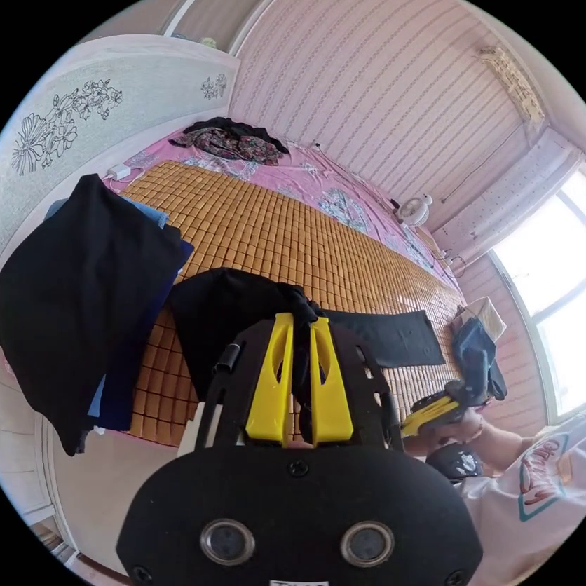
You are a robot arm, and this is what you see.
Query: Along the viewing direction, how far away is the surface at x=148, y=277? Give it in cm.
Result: The range from the camera to the surface at x=148, y=277 is 24.0 cm.
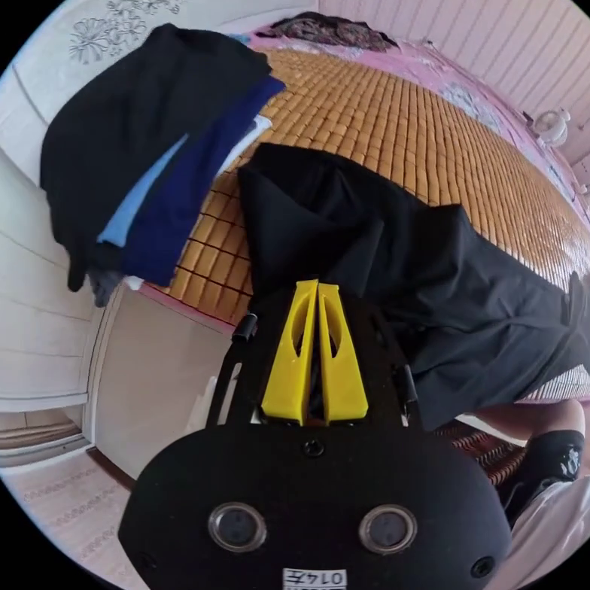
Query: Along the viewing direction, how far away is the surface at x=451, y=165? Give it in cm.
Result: The range from the camera to the surface at x=451, y=165 is 35.4 cm.
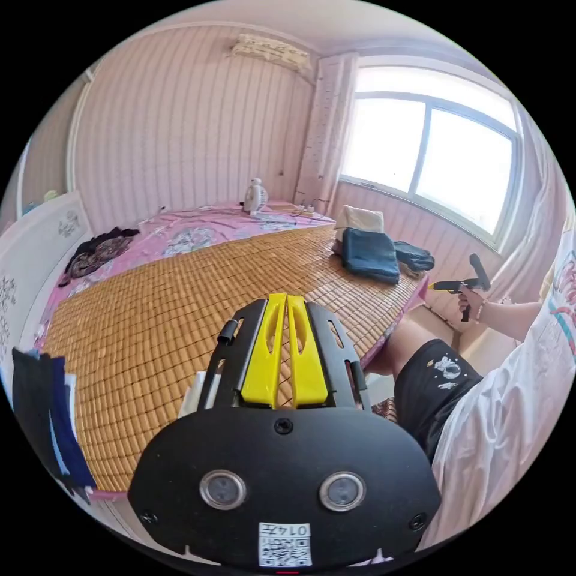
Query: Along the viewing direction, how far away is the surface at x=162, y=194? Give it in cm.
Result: The range from the camera to the surface at x=162, y=194 is 142.9 cm.
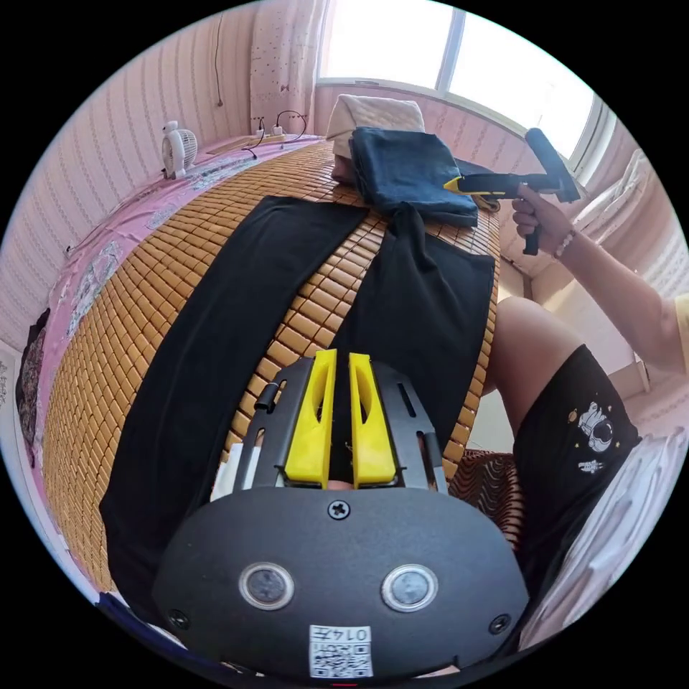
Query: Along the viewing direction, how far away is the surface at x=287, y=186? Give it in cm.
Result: The range from the camera to the surface at x=287, y=186 is 49.1 cm.
